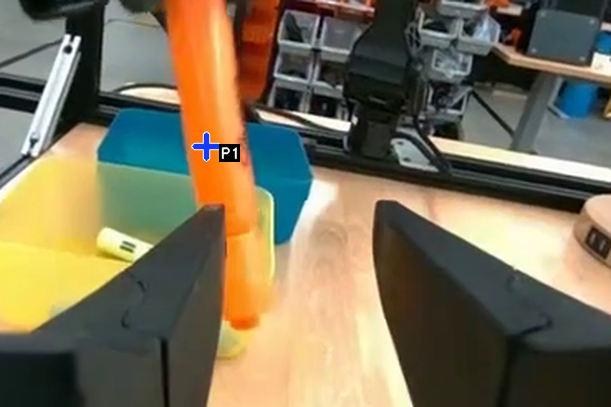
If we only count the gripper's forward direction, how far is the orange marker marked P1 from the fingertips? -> 3.7 cm
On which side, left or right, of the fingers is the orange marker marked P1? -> left
